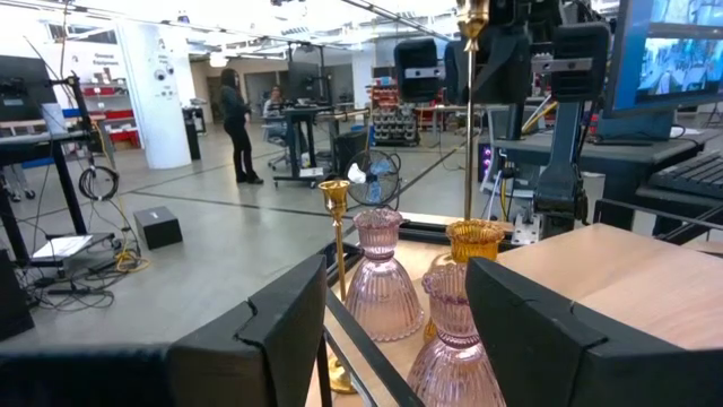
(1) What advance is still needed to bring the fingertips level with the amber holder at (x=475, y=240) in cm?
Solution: Approx. 12.2cm.
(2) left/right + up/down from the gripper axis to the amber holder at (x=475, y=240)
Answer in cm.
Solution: It's 6.2cm to the right and 4.7cm down in the gripper's frame.
